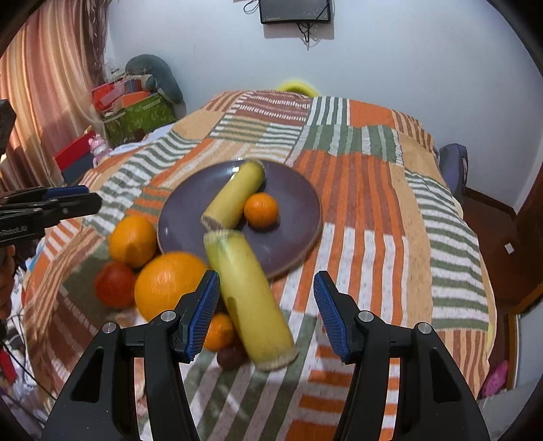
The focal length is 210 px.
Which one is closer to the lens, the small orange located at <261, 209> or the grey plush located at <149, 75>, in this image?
small orange
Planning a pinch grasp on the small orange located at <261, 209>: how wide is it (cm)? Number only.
3.7
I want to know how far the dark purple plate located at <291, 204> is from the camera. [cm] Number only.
24.9
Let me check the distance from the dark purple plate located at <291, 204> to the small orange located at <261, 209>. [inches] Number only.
1.9
